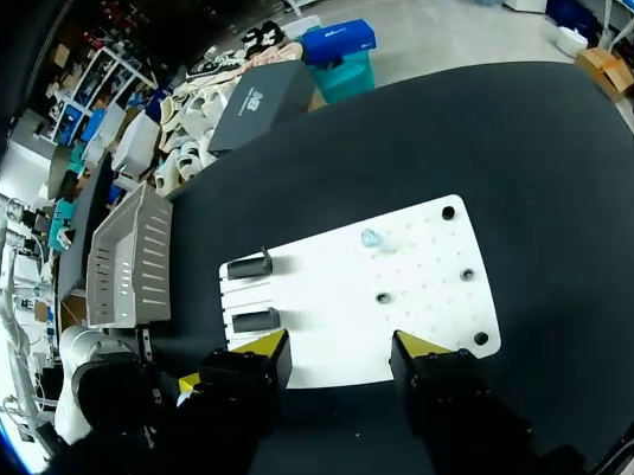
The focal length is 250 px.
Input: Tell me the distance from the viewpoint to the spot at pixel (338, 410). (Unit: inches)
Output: 8.5in
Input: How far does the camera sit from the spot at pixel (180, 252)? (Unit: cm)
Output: 37.6cm
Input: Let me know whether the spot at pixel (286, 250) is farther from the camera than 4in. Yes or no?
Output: Yes
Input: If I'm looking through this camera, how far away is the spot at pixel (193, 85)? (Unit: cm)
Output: 82.2cm
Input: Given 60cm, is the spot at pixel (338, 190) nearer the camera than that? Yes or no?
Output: Yes
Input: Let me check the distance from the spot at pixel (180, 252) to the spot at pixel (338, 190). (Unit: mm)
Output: 282mm
